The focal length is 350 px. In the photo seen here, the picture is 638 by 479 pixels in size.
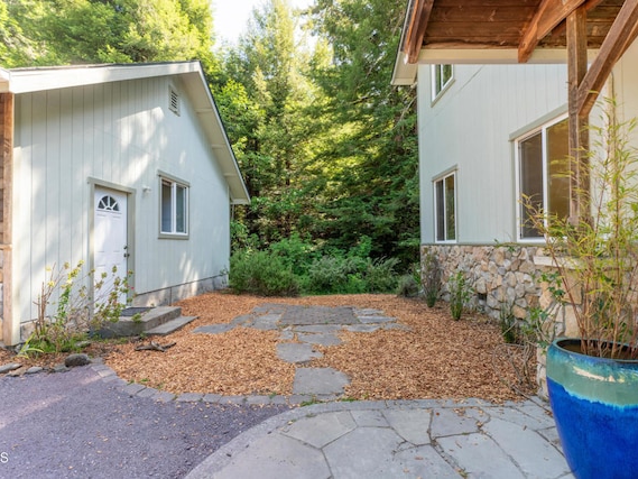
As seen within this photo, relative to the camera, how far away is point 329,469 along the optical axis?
5.93 ft

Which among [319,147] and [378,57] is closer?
[378,57]

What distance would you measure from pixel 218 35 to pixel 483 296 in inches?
685

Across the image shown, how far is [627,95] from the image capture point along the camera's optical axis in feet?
8.83

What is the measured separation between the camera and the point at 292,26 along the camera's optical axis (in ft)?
49.5

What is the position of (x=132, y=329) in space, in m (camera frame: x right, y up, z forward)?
(-2.34, -1.13, 4.41)

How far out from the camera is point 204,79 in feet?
24.8

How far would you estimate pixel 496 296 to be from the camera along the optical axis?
16.1 feet

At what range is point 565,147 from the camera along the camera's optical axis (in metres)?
3.64

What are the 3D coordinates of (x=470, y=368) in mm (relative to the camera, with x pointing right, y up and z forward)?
(1373, -1169, 3167)

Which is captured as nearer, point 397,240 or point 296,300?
point 296,300

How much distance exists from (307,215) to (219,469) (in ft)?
39.1

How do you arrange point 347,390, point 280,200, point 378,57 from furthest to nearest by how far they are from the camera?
point 280,200, point 378,57, point 347,390

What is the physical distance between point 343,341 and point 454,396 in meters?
1.66

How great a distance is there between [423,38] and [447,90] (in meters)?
3.80

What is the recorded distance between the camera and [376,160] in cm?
1264

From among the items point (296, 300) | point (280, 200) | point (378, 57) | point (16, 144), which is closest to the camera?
point (16, 144)

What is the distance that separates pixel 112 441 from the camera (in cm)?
217

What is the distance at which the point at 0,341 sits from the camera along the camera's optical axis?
12.2ft

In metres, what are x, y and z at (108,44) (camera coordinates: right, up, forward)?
(-8.18, 7.57, 13.60)

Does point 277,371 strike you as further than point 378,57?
No

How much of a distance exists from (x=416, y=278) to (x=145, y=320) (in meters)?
5.53

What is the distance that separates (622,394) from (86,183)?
5.76 meters
